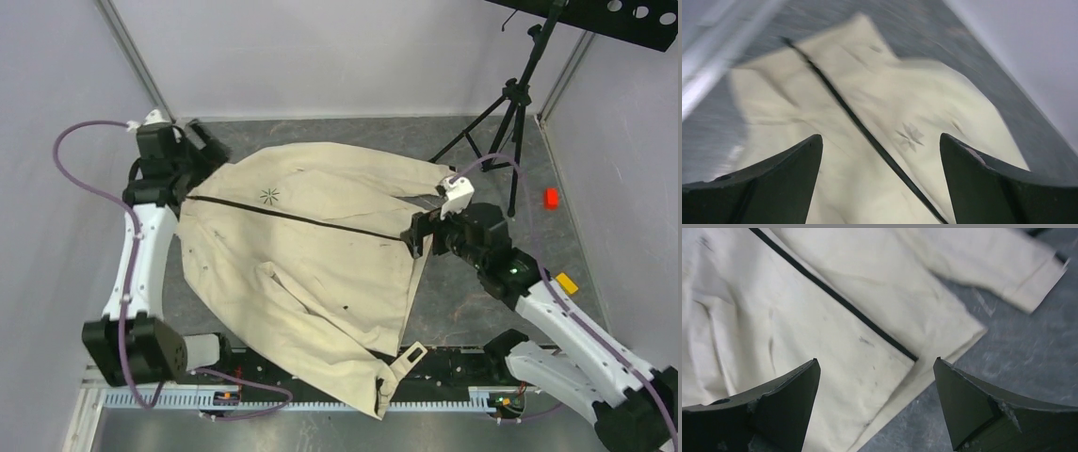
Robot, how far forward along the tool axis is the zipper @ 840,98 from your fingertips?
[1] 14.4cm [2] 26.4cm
1
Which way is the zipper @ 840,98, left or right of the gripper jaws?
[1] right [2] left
2
